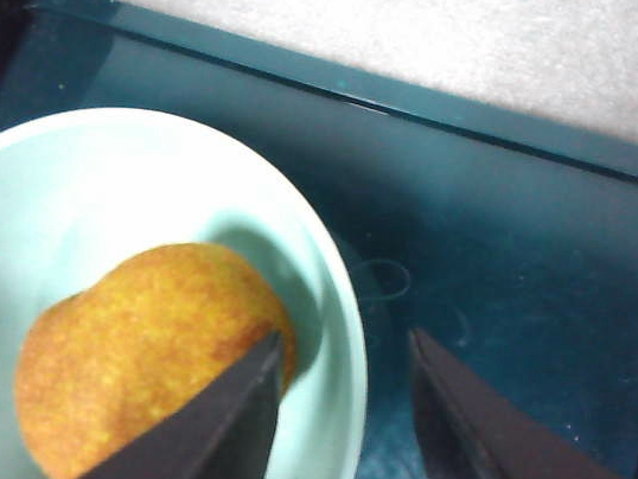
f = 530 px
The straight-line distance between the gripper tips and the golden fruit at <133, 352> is 5 cm.
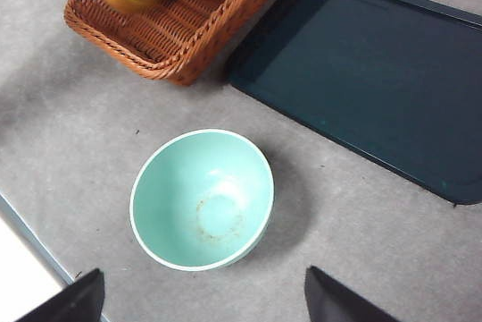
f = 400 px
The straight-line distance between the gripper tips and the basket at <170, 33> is 39 cm.
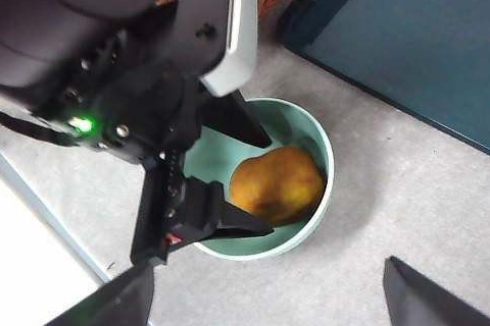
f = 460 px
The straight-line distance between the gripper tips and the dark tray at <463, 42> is 31 cm.
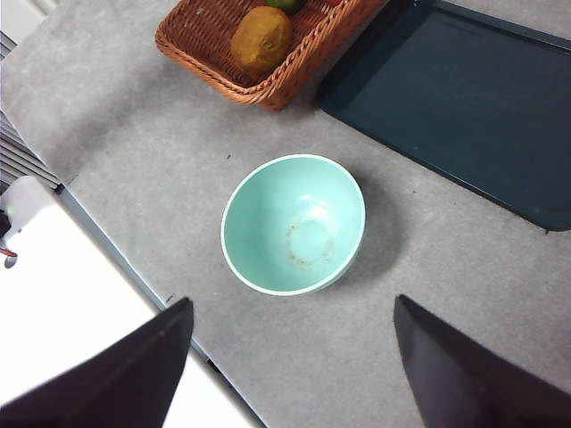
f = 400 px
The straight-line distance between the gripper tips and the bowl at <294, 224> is 25 cm.
